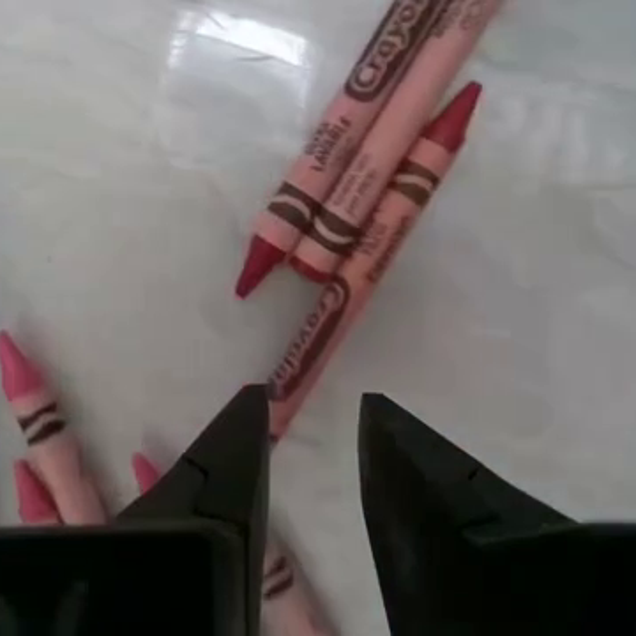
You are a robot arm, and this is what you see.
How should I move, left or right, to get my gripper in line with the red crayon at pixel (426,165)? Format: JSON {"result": "right"}
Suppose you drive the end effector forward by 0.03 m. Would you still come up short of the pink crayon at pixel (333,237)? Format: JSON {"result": false}
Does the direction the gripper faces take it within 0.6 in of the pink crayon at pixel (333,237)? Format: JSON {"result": false}
